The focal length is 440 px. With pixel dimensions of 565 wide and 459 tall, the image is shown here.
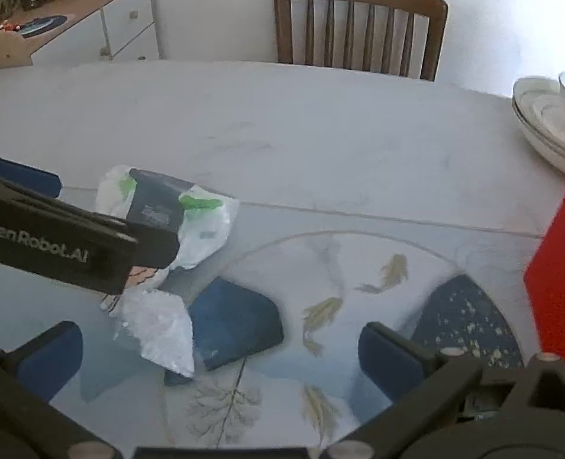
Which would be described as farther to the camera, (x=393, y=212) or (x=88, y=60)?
(x=88, y=60)

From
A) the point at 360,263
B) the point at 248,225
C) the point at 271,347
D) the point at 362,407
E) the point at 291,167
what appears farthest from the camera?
the point at 291,167

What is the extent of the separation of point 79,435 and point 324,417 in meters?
0.209

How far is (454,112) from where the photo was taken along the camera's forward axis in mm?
511

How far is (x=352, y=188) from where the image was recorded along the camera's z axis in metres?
0.395

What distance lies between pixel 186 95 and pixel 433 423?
20.50 inches

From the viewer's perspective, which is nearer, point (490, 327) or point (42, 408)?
point (42, 408)

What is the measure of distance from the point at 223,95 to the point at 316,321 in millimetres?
339

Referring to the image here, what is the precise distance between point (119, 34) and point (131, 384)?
95.0 cm

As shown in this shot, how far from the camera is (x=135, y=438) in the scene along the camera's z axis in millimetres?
224

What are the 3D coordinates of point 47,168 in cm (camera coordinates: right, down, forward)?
(-24.5, -6.4, 41.3)

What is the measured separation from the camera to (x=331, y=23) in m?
1.087

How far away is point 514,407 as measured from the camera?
6.9 centimetres

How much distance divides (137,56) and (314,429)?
1092 mm

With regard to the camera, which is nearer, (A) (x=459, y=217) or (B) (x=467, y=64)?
(A) (x=459, y=217)

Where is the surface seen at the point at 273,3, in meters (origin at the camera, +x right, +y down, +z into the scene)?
(-0.009, -0.587, 1.040)

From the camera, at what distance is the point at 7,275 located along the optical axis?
308mm

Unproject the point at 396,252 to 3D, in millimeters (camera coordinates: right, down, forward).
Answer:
(90, 18, 341)

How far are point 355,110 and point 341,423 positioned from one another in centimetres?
36.7

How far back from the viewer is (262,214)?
368 mm

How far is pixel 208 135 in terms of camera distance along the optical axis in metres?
0.457

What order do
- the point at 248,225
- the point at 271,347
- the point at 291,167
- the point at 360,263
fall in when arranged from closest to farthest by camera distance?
the point at 271,347
the point at 360,263
the point at 248,225
the point at 291,167

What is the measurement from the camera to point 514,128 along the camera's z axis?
0.493 m
